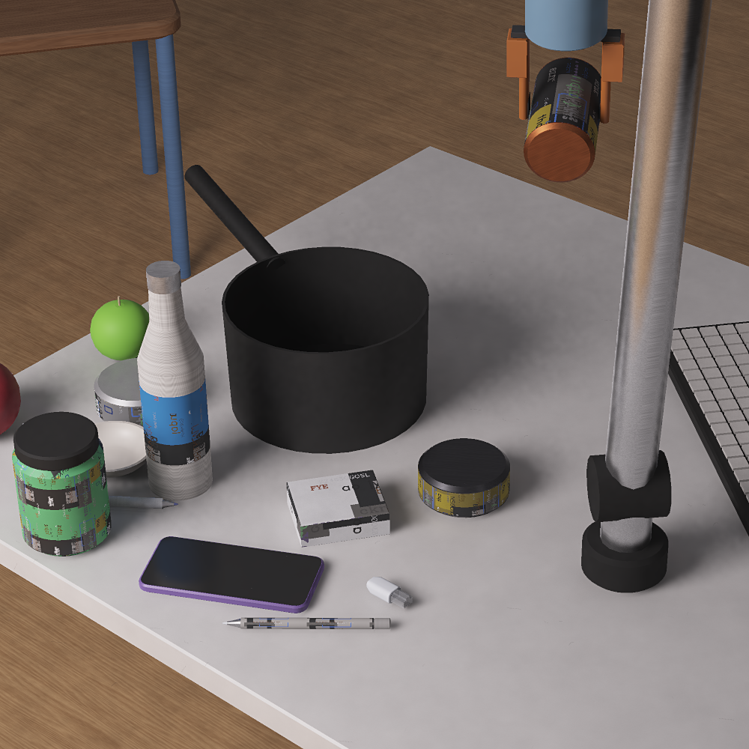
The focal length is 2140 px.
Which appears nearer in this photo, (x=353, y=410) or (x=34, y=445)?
(x=34, y=445)

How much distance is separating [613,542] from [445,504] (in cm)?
17.4

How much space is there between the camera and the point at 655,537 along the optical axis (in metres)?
1.865

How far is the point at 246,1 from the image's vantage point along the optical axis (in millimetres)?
4477

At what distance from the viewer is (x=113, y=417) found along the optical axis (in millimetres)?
2072

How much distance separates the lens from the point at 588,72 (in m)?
2.024

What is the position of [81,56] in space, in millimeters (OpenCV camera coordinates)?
(-585, -634, 4260)

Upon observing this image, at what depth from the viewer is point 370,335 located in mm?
2182

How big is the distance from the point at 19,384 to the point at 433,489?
1.544 feet

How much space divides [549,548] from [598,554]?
0.074 m

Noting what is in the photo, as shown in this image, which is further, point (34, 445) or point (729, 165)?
point (729, 165)

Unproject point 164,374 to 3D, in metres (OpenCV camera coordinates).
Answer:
(-0.188, 0.000, 1.906)

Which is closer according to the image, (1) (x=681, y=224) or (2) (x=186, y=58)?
(1) (x=681, y=224)

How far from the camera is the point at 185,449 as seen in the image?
195.3cm

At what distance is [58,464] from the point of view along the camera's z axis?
6.090 ft

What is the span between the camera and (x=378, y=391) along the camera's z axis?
6.615 ft
